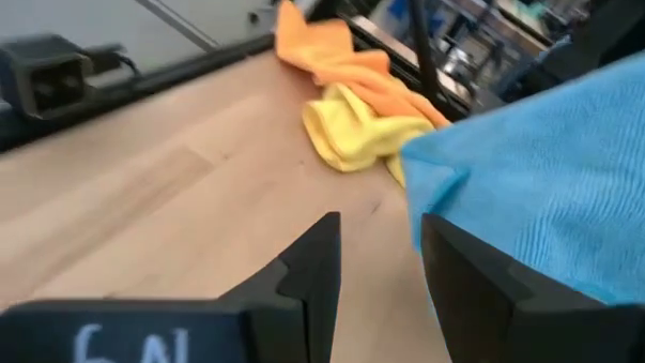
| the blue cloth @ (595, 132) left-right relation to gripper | right |
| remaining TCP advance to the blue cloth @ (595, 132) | 4.9 cm |
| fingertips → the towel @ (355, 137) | 27.4 cm |
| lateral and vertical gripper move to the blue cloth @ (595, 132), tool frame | right by 9.9 cm, up by 2.1 cm |
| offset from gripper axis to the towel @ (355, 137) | right by 0.5 cm, down by 3.9 cm |
